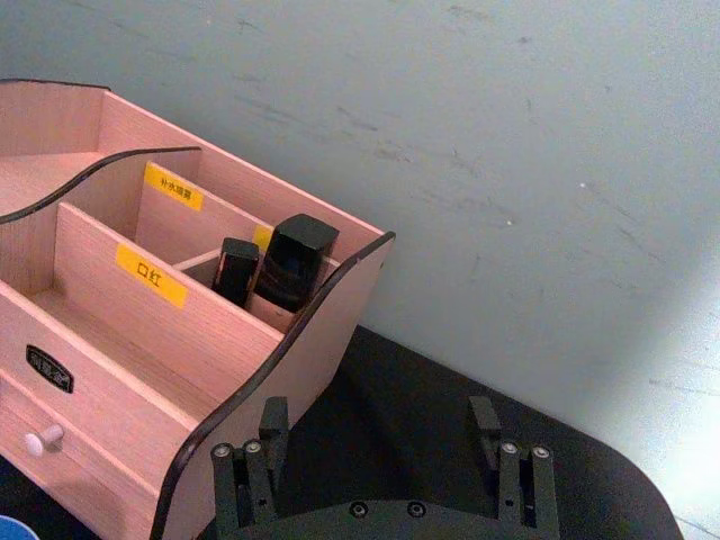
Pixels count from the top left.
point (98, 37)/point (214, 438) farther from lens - point (98, 37)
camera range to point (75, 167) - 0.34 metres
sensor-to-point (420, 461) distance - 0.32 metres
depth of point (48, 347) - 0.19 metres
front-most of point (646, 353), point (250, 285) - point (250, 285)
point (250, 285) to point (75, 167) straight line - 0.21 metres
